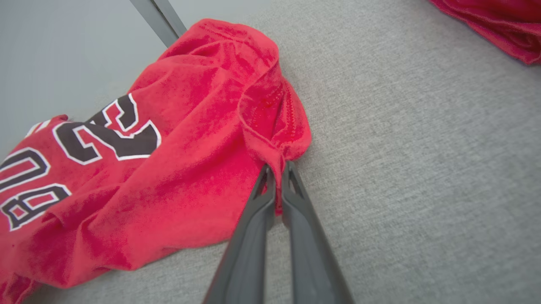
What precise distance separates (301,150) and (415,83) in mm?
87

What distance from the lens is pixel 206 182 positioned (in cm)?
13.0

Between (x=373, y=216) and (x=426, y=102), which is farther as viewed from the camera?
(x=426, y=102)

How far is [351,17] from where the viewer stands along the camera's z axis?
0.622 ft

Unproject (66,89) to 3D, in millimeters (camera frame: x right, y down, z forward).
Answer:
(-604, -184, 589)

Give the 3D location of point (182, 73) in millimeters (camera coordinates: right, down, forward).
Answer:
(-68, -61, 161)

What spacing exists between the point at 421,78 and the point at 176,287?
19.4 centimetres

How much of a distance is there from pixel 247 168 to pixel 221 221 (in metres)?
0.034

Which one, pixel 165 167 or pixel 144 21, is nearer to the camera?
pixel 165 167

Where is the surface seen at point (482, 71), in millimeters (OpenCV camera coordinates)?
(131, -50, 122)

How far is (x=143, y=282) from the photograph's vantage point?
0.118 metres

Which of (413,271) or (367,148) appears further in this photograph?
(367,148)

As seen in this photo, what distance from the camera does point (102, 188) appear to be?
0.442ft

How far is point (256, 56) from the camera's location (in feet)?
0.555

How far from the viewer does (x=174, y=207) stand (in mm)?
127

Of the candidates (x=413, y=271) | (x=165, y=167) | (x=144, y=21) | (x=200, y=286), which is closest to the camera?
(x=413, y=271)

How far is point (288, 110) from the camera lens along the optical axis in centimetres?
13.6

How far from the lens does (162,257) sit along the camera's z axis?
12.2cm

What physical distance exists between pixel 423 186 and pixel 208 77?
0.158m

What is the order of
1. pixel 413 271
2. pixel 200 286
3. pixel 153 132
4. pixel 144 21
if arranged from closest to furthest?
pixel 413 271
pixel 200 286
pixel 153 132
pixel 144 21

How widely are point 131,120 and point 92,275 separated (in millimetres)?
111

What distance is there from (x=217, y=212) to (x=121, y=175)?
79 millimetres

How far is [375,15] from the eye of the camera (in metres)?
0.180
